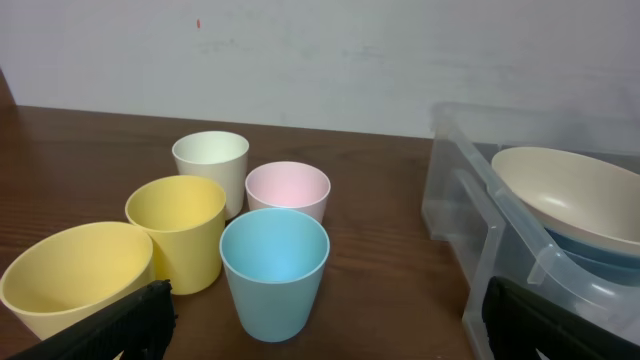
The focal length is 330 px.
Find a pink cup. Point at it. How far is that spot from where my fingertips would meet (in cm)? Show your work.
Where the fingertips would meet: pixel (319, 295), depth ≈ 9.5 cm
Pink cup: pixel (285, 184), depth ≈ 33.5 cm
Ahead = object depth - fingertip depth = 33.5 - 9.5 = 24.0 cm
Right of the fingertips ≈ -3.7 cm
Down from the fingertips ≈ -3.0 cm
Total distance = √(ahead² + right² + down²) = √(24.0² + (-3.7)² + (-3.0)²) = 24.5 cm
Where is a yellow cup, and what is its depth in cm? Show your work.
Location: (174, 206)
Edges: (163, 178), (213, 281)
Span in the image = √((213 - 163)² + (281 - 178)²) = 114 px
Actual span ≈ 10.2 cm
Depth = focal length × actual span / span in the image = 330 × 10.2 / 114 = 29.5 cm
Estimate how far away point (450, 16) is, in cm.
50.8
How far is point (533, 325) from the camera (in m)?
0.066
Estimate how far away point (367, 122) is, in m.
0.604
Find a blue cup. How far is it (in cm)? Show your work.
Location: (274, 241)
Edges: (247, 330), (287, 209)
Span in the image = √((287 - 247)² + (330 - 209)²) = 127 px
Actual span ≈ 9.8 cm
Depth = focal length × actual span / span in the image = 330 × 9.8 / 127 = 25.5 cm
